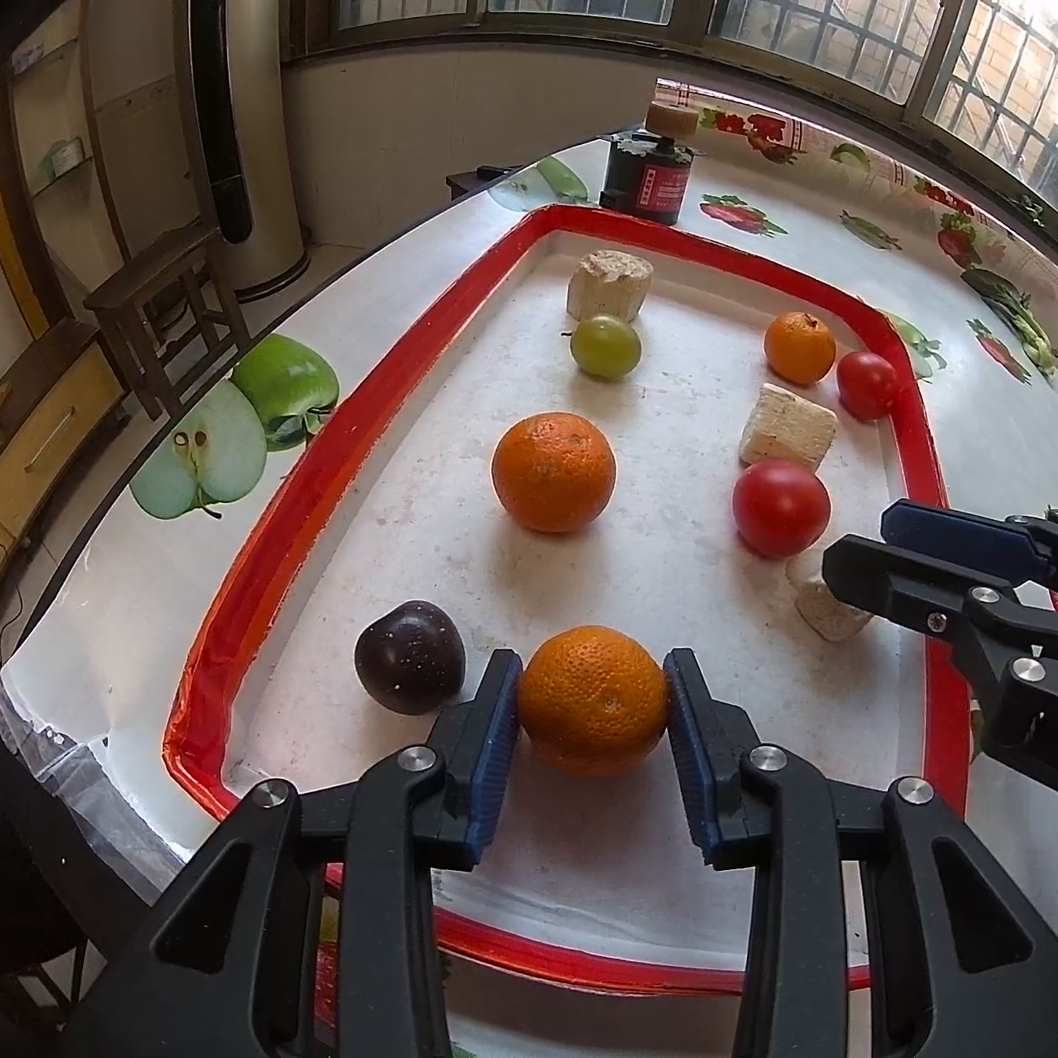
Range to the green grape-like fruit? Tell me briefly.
Roughly 18.1 centimeters.
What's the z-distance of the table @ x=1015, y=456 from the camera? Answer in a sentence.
Its depth is about 23.2 centimeters.
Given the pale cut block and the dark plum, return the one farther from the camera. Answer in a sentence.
The pale cut block is further.
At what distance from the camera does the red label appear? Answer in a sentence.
I'd estimate 26.8 centimeters.
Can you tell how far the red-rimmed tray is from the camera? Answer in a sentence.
That's 12.5 centimeters.
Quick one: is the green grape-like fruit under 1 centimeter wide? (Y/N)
N
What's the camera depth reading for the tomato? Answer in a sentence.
The depth is 14.4 centimeters.
